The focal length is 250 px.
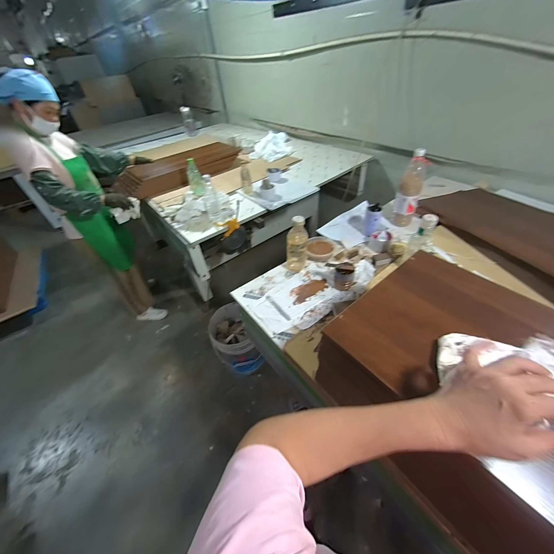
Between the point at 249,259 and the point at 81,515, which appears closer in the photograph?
the point at 81,515

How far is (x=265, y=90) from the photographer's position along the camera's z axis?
2227 mm

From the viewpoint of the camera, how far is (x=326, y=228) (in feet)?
3.671

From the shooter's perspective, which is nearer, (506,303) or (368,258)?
(506,303)

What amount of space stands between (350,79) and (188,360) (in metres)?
2.049

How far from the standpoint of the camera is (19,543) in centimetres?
106.8

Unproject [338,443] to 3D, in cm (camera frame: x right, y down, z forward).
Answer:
(7.1, 19.4, 28.7)

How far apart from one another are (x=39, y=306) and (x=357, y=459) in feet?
8.920

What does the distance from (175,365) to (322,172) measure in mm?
1535

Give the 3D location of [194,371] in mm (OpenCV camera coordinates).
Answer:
(-501, 575, 1503)

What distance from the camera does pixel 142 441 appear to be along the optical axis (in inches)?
52.21

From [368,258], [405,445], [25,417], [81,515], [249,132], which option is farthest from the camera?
[249,132]

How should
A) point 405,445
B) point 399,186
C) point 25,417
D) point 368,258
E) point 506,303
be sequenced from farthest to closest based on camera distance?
point 25,417
point 399,186
point 368,258
point 506,303
point 405,445

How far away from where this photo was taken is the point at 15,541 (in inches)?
42.20

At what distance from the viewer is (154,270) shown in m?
2.327

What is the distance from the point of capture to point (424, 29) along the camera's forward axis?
1148 millimetres

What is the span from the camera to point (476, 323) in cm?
49.2

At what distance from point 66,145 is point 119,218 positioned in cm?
54.1

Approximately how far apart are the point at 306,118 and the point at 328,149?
0.446m

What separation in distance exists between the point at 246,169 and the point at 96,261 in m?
1.646

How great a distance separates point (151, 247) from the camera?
8.217 ft

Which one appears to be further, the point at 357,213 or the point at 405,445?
the point at 357,213

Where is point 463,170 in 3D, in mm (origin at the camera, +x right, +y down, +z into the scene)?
(982, -561, 1300)
